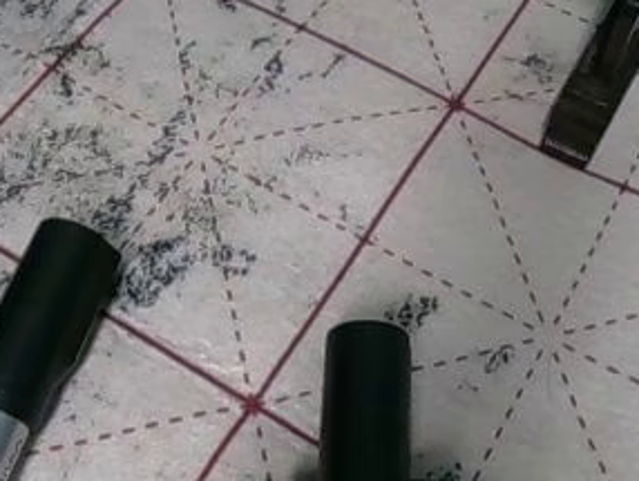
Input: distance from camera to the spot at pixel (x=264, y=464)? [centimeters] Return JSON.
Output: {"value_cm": 18.8}
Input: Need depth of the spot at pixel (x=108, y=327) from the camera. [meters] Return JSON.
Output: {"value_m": 0.204}
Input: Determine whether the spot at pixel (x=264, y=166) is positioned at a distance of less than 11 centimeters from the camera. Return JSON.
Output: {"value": false}
